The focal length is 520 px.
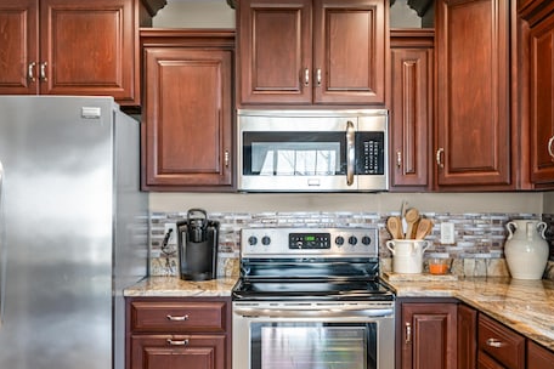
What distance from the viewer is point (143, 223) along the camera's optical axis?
110 inches

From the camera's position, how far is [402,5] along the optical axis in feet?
9.85

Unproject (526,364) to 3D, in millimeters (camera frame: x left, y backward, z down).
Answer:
(-830, -1671, 599)

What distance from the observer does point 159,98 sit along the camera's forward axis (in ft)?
8.91

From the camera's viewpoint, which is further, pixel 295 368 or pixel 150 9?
pixel 150 9

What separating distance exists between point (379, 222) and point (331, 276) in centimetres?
42

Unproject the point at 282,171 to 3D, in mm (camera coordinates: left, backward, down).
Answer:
(-29, -2616, -63)

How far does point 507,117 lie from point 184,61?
1620 millimetres

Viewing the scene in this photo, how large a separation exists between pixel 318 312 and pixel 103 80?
156 centimetres

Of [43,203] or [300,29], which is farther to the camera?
[300,29]

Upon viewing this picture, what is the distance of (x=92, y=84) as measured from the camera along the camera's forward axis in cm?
263

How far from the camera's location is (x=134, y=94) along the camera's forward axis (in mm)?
2645

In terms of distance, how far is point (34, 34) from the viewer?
2646mm

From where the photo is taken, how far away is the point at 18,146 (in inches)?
87.6

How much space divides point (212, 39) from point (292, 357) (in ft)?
5.39

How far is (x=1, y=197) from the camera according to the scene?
219 centimetres

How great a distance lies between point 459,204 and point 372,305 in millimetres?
972

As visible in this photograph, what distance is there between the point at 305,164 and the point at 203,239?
65cm

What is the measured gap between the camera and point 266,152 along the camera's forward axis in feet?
8.60

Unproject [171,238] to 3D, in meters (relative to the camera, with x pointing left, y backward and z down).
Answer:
(0.60, -2.95, 0.31)
